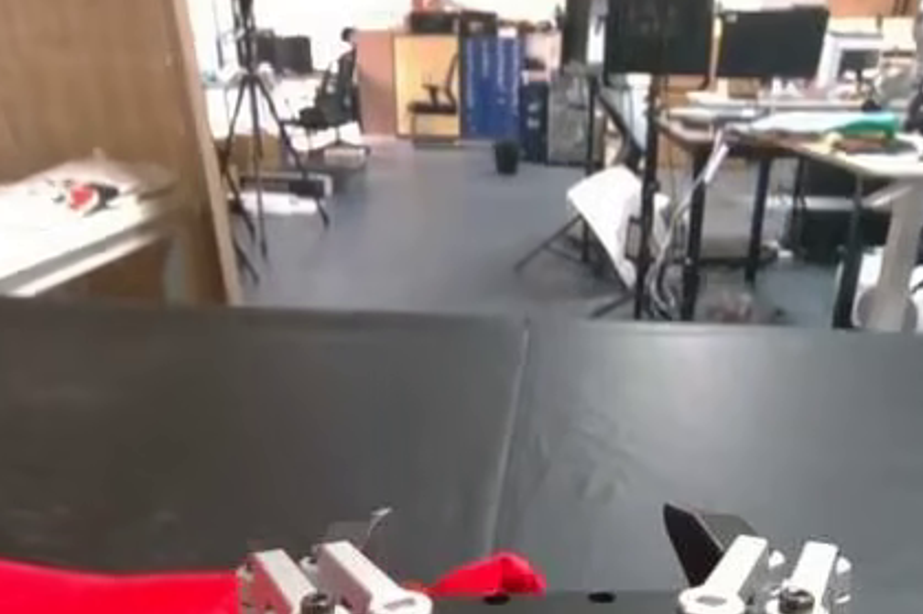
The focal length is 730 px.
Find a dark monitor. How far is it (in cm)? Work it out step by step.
Location: (774, 38)
Opposite edges: (774, 9), (774, 78)
Apparent size = 78 - 9 = 69 px
Real size ~ 31.9 cm
Depth = focal length * real size / apparent size = 730 * 31.9 / 69 = 337.5 cm
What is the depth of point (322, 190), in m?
5.113
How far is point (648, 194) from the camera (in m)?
2.242
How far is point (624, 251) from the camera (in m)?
3.284
